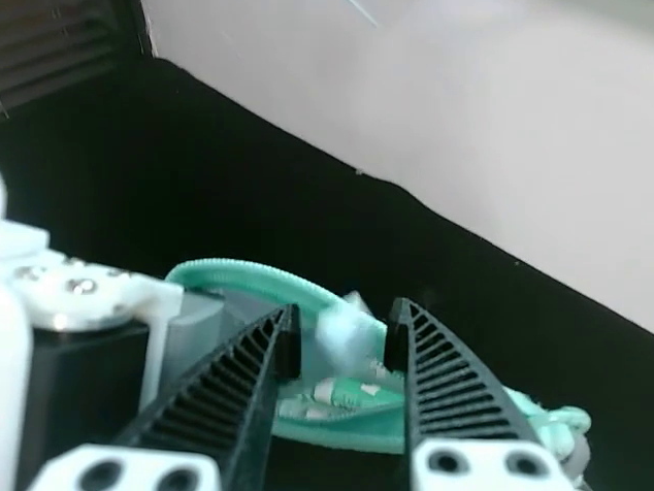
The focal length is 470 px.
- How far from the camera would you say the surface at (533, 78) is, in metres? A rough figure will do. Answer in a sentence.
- Relative to the camera, the surface at (533, 78) sits at a depth of 0.34 m.
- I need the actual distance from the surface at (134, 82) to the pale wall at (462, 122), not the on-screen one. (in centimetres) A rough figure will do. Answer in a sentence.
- The real-world distance between the surface at (134, 82) and the pale wall at (462, 122) is approximately 47 cm.
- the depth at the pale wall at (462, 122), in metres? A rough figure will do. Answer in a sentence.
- From where the picture was taken, the pale wall at (462, 122) is about 0.41 m away.
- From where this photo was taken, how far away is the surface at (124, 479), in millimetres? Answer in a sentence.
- The surface at (124, 479) lies at roughly 71 mm from the camera.
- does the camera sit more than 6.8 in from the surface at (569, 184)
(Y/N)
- Y
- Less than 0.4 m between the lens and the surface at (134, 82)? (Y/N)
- N
